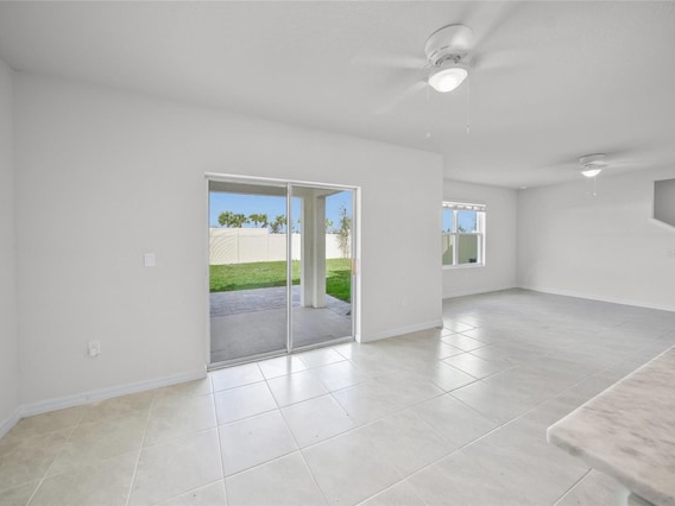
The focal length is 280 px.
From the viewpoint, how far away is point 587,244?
638cm

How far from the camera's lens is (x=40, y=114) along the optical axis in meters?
2.10

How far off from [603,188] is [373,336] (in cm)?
619

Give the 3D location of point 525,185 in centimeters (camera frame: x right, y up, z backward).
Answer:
(462, 166, -701)

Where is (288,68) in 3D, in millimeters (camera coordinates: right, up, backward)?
(-383, 1413, -2113)

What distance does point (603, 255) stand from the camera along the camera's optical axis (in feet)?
20.2

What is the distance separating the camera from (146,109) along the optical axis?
2.46 meters

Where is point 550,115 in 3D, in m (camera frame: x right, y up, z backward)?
(2.28, 1.47, -3.06)

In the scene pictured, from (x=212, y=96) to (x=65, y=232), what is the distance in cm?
168

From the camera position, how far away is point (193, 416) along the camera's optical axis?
216 centimetres

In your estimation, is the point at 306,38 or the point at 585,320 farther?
the point at 585,320

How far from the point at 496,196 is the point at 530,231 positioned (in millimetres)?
1310

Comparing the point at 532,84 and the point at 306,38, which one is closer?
the point at 306,38

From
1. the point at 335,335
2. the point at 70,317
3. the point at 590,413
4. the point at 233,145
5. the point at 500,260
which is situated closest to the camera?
the point at 590,413

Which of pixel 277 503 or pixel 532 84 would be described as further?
pixel 532 84

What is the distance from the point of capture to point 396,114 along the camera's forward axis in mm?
2949

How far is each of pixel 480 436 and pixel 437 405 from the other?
397mm

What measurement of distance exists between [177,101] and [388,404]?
3.33 meters

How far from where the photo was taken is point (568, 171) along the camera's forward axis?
18.1 feet

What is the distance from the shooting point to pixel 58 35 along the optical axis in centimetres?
172

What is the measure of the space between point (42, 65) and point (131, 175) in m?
0.90

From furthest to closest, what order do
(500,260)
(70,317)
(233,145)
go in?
(500,260), (233,145), (70,317)

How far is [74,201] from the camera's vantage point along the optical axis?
222 centimetres
